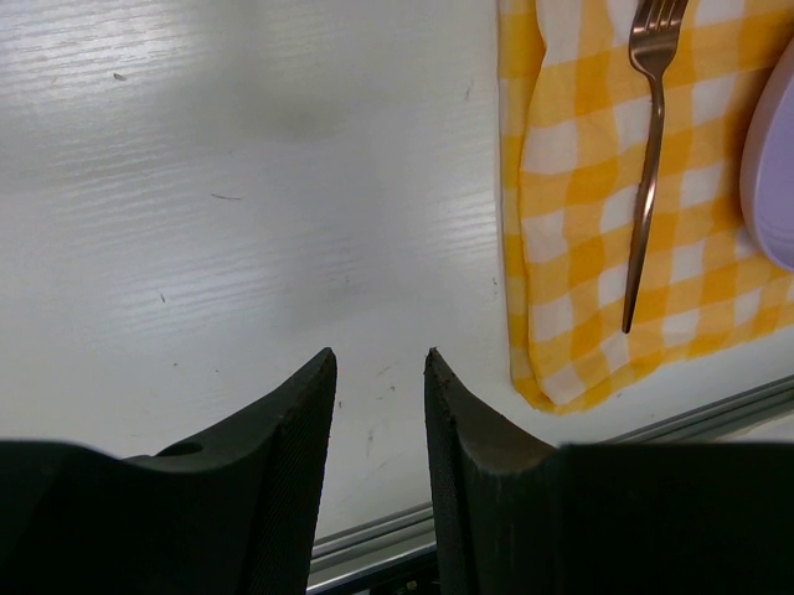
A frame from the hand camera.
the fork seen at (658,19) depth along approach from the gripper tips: 157 mm
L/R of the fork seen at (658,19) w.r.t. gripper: right
